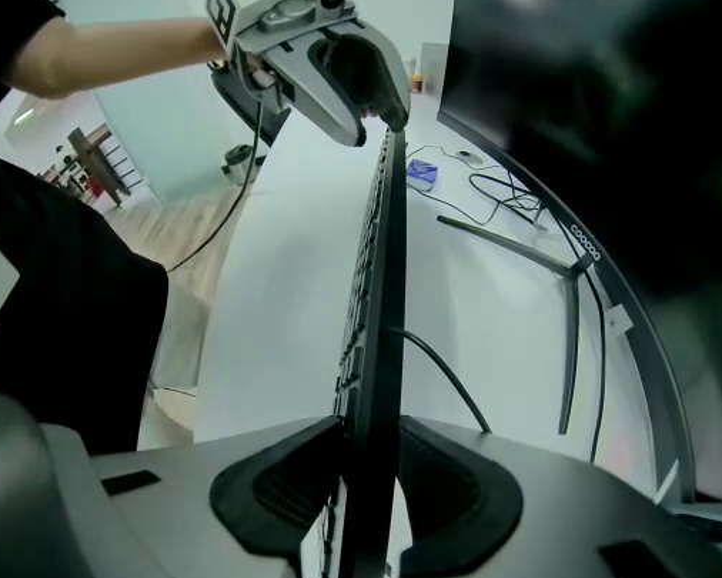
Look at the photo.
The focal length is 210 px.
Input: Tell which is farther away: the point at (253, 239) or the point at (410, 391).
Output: the point at (253, 239)
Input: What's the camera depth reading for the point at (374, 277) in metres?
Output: 0.126m
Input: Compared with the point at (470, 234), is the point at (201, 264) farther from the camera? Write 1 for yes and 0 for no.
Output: 1
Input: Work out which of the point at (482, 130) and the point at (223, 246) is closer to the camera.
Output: the point at (482, 130)
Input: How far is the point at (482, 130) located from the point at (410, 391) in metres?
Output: 0.345m
